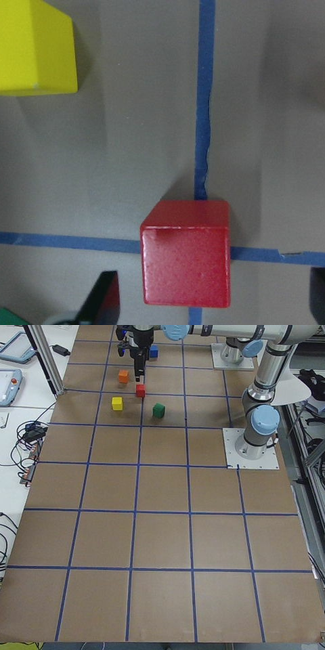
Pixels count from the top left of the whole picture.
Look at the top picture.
How far is the red block located at (187, 252) from where the fingertips are? In inches, please. Tell me briefly.
Answer:
0.8 inches.
